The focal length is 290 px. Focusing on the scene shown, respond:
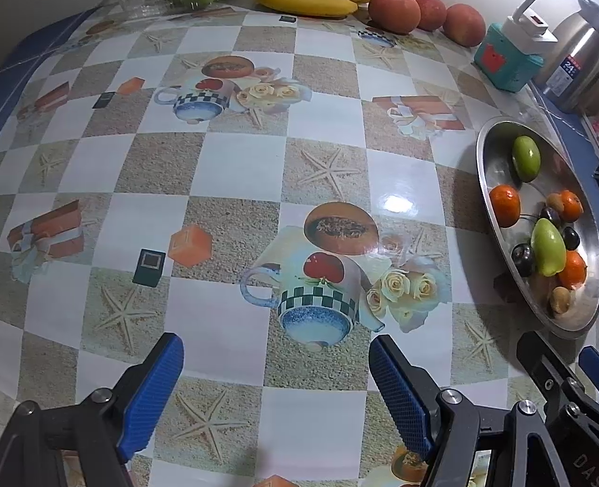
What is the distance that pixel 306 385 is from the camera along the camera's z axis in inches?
6.43

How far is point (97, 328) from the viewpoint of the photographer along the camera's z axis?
0.515 feet

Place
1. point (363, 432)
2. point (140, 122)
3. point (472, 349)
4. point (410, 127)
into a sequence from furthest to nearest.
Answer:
1. point (410, 127)
2. point (140, 122)
3. point (472, 349)
4. point (363, 432)

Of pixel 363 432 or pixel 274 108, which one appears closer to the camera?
pixel 363 432

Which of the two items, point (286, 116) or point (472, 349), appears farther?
point (286, 116)

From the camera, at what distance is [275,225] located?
0.198 m

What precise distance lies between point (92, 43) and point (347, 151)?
393 mm

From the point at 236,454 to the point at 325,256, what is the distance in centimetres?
14.3

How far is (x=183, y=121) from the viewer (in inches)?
8.75

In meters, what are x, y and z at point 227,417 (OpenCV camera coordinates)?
(-0.042, 0.106, 0.150)

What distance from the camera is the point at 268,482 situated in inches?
5.36

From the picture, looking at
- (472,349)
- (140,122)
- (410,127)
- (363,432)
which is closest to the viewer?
(363,432)

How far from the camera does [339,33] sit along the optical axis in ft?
0.952

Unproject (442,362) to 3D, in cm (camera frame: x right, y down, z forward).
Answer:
(10.4, 8.3, 17.7)

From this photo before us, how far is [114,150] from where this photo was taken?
8.12 inches

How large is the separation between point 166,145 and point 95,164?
68 millimetres

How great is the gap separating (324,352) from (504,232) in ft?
0.652

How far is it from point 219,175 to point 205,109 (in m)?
0.075

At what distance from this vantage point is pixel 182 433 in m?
0.142

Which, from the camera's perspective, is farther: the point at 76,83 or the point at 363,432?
the point at 76,83

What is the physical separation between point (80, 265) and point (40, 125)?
0.207m

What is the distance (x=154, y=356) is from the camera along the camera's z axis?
0.287 feet

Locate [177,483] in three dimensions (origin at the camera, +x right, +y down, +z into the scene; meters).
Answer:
(-0.075, 0.155, 0.127)
